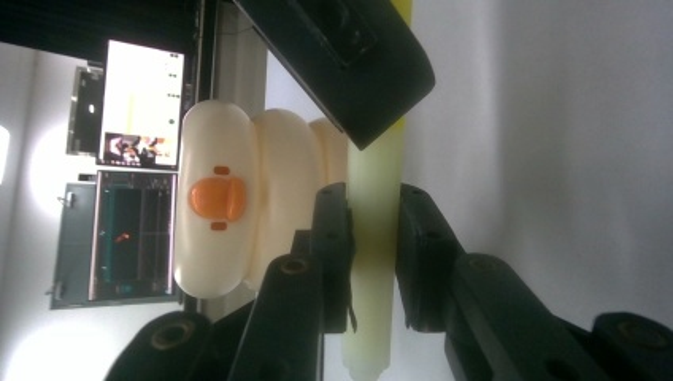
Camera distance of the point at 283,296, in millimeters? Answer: That's 63 millimeters.
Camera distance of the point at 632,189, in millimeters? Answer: That's 82 millimeters.
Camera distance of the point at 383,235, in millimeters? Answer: That's 94 millimeters.
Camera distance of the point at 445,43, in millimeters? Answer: That's 144 millimeters.
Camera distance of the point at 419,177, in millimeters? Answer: That's 156 millimeters.
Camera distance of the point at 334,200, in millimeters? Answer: That's 97 millimeters.
